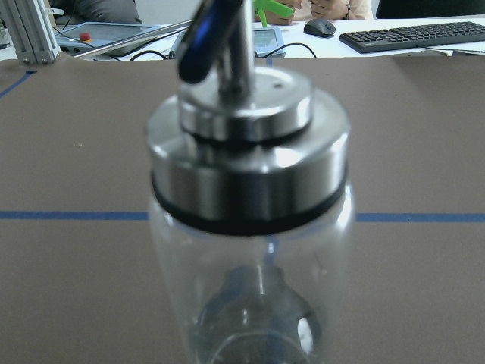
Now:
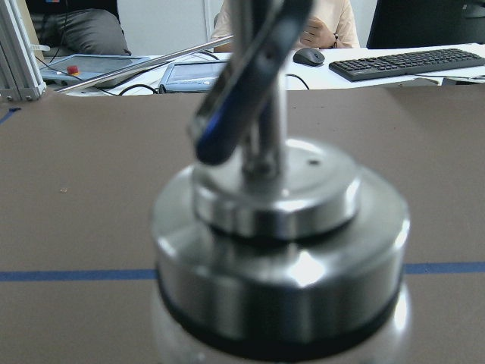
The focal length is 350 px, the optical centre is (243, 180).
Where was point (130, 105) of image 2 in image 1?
[142, 69]
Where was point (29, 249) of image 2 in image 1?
[49, 193]
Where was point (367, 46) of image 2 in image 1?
[377, 15]
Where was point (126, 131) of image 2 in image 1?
[136, 93]
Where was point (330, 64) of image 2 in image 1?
[340, 36]
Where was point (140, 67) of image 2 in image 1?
[151, 35]
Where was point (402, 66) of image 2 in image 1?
[413, 38]
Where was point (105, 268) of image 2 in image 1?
[118, 210]
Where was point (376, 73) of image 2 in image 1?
[386, 45]
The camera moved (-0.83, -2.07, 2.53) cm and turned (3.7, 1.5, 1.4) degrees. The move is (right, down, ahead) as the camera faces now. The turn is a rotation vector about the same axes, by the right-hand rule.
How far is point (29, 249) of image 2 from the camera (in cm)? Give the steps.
Same point in image 1: (49, 193)
Lens distortion: small
Corrected for the turn = (49, 193) rotated by (-3.7, -1.5, -1.4) degrees = (36, 221)
Disparity in y = 221 − 249 = -28 px
Pixels from centre = 221 − 180 = 41 px
Depth = (focal length × move down − pixels from centre × move ahead) ÷ disparity = (350 × (-2.07) − 41 × 2.53) ÷ (-28) = (-724.5 − 103.73) ÷ (-28) = -828.23 ÷ (-28) = 29.6 cm
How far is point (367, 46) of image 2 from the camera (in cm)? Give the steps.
Same point in image 1: (377, 15)
Lens distortion: small
Corrected for the turn = (377, 15) rotated by (-3.7, -1.5, -1.4) degrees = (359, 40)
Disparity in x = 359 − 367 = -8 px, too small to triangulate
Depth by eye ≈ 68.0 cm
